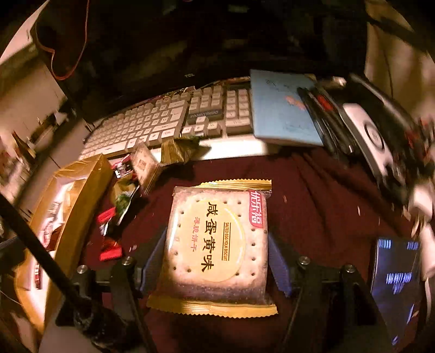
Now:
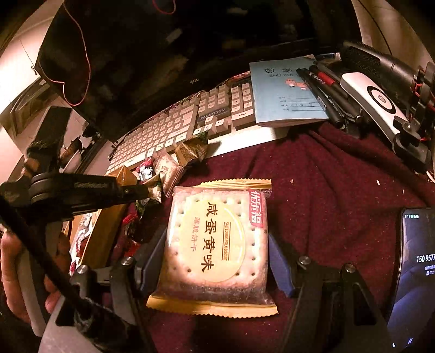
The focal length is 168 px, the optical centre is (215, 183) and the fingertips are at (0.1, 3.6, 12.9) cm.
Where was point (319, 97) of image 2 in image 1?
[317, 122]
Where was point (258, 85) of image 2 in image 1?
[259, 96]
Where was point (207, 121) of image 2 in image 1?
[198, 121]
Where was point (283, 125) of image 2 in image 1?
[280, 142]
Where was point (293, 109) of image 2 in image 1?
[291, 128]
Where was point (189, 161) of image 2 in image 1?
[174, 161]
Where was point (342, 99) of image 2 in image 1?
[338, 128]
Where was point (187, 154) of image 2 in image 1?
[174, 153]
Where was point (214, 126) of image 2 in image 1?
[206, 129]
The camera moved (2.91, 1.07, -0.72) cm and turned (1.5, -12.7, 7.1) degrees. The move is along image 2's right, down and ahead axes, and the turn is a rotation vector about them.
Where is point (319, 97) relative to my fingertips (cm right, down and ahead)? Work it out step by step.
Match in image 1: (317, 122)
Lens distortion: too large to triangulate
Estimated depth ≈ 14.7 cm
Right of the camera ≈ 11.9 cm
Down from the camera ≈ -9.9 cm
Offset = (right, down, depth) − fingertips = (11.9, -9.9, 14.7) − (0.1, 3.6, 12.9) = (11.8, -13.5, 1.8) cm
Is that point where the fingertips would close? no
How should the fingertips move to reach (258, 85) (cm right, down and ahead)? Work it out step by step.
Match in image 1: (259, 96)
Lens distortion: too large to triangulate
Estimated depth ≈ 19.6 cm
Right of the camera ≈ 5.9 cm
Down from the camera ≈ -13.5 cm
Offset = (right, down, depth) − fingertips = (5.9, -13.5, 19.6) − (0.1, 3.6, 12.9) = (5.8, -17.1, 6.7) cm
Is that point where the fingertips would close? no
